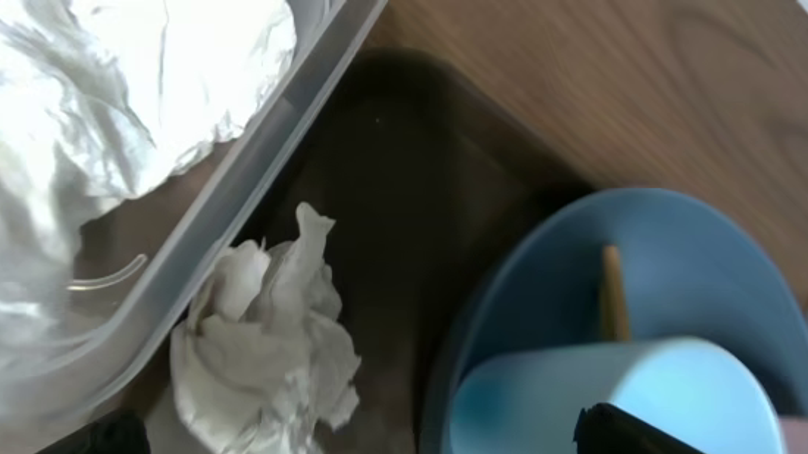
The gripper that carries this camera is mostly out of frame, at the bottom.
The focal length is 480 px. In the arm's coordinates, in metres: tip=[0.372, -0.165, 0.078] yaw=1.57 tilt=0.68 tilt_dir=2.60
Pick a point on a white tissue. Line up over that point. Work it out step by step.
White tissue: at (262, 353)
Where the gripper would land: (295, 399)
Gap right in the image ≈ -0.008 m
Gap up in the image ≈ 0.013 m
Image right, in the arm's axes = (cos(yaw), sin(yaw)) = (cos(1.57), sin(1.57)) = (0.001, 1.000)
Image up, in the arm's axes = (-sin(yaw), cos(yaw)) = (-1.000, 0.001)
Move = gap right · image right + gap up · image up = -0.008 · (0.001, 1.000) + 0.013 · (-1.000, 0.001) = (-0.013, -0.008) m
Goal = tip + move = (0.372, -0.165) + (-0.013, -0.008) = (0.359, -0.173) m
Length of the move = √((-0.013)² + (-0.008)²) = 0.015 m
Lined up before the move (within 0.02 m)? 0.015 < 0.02, so yes
